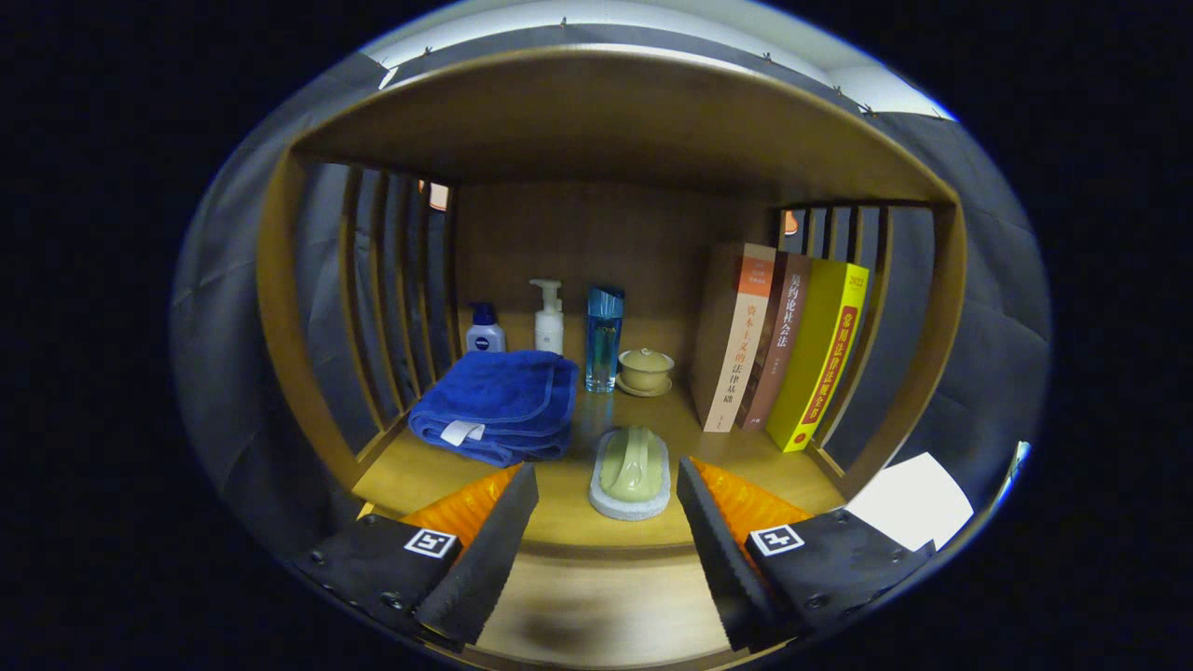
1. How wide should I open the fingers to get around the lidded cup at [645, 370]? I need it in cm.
Around 8.0 cm.
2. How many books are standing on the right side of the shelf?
Three books
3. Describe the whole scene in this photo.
A gripper with dark jaws and orange inner parts reaches toward a wooden shelf with slatted sides. On the shelf are a folded blue towel, some toiletry bottles, a lidded cup on a saucer, a pale green scrubbing brush with a handle, and upright books. Dark fabric hangs around the shelf.
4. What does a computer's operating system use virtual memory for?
It lets programs use more memory than the physical RAM available by moving some data to storage.
